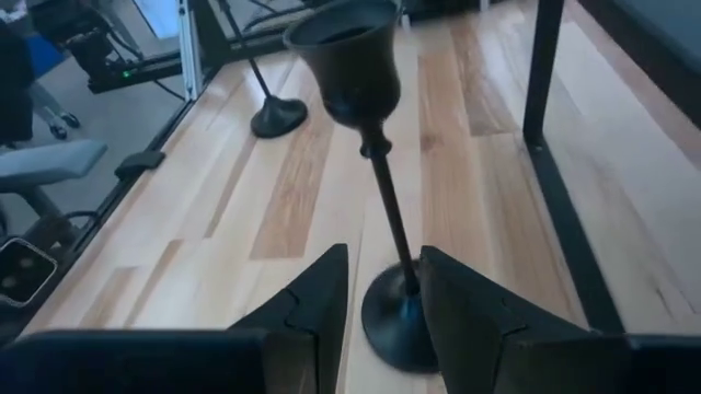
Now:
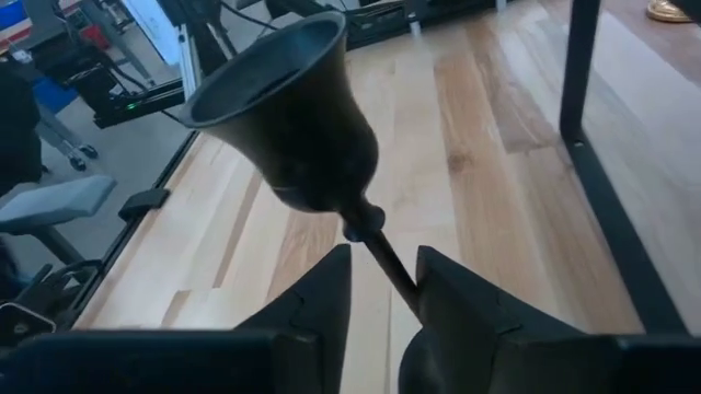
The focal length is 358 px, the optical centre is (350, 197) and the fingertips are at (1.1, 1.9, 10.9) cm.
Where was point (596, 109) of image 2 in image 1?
[551, 106]
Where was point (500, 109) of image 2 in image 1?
[471, 99]
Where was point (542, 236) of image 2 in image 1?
[492, 207]
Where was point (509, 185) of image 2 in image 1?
[470, 163]
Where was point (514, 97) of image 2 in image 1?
[484, 89]
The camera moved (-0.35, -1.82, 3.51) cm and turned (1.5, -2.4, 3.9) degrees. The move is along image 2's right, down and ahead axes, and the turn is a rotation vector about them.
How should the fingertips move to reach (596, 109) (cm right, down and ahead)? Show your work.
Same point in image 1: (551, 106)
Lens distortion: small
Corrected for the turn = (551, 106) rotated by (-1.5, 2.4, -3.9) degrees = (563, 100)
Disparity in x = 563 - 596 = -33 px
Pixels from centre = 563 - 350 = 213 px
Depth = (focal length · move right - pixels from centre · move ahead) / disparity = (358 · (-0.35) - 213 · 3.51) / (-33) = (-125.3 - 747.63) / (-33) = -872.93 / (-33) = 26.5 cm
Right of the camera ≈ 18.4 cm
Down from the camera ≈ -6.6 cm
Offset = (right, down, depth) - fingertips = (18.4, -6.6, 26.5) - (1.1, 1.9, 10.9) = (17.3, -8.5, 15.6) cm
Would the fingertips close on that exact spot? no
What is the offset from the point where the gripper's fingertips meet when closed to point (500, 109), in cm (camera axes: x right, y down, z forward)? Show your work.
Same point in image 1: (471, 99)
Lens distortion: small
Corrected for the turn = (471, 99) rotated by (-1.5, 2.4, -3.9) degrees = (480, 99)
Disparity in x = 480 - 500 = -20 px
Pixels from centre = 480 - 350 = 130 px
Depth = (focal length · move right - pixels from centre · move ahead) / disparity = (358 · (-0.35) - 130 · 3.51) / (-20) = (-125.3 - 456.3) / (-20) = -581.6 / (-20) = 29.1 cm
Right of the camera = (x - centre x) · depth / focal length = (500 - 350) · 29.1 / 358 = 12.2 cm
Down from the camera = (y - centre y) · depth / focal length = (109 - 197) · 29.1 / 358 = -7.2 cm
Offset = (right, down, depth) - fingertips = (12.2, -7.2, 29.1) - (1.1, 1.9, 10.9) = (11.1, -9.1, 18.2) cm
Would the fingertips close on that exact spot? no
